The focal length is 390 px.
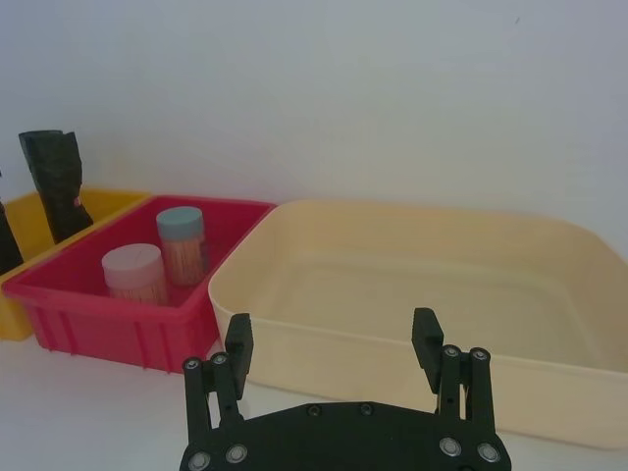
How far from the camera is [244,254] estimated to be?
15.29 inches

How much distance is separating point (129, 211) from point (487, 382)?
453 mm

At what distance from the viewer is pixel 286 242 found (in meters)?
0.488

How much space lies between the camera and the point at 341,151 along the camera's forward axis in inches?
19.33

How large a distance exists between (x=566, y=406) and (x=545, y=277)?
23.7 centimetres

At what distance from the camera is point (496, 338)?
1.280 ft

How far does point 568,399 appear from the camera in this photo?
254mm

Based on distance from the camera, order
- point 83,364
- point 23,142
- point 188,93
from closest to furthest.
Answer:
point 83,364 → point 23,142 → point 188,93

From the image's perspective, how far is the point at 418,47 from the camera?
1.356 feet

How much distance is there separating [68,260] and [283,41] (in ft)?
1.087

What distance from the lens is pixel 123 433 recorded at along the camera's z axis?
298 millimetres

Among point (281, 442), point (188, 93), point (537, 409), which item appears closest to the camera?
point (281, 442)

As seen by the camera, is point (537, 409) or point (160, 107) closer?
point (537, 409)

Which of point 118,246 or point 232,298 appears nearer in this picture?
point 232,298

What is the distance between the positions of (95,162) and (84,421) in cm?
41.9

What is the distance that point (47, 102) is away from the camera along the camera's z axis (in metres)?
0.558

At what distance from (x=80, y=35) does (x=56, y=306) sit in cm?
38.3

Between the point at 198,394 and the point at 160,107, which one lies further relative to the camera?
the point at 160,107

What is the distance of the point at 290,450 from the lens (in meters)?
0.100

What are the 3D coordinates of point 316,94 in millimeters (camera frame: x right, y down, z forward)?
(1, -171, 466)

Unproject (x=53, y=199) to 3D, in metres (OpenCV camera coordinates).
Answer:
(-0.316, -0.043, 0.459)

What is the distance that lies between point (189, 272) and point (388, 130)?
287mm

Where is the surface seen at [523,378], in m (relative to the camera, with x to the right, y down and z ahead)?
(0.136, 0.094, 0.251)
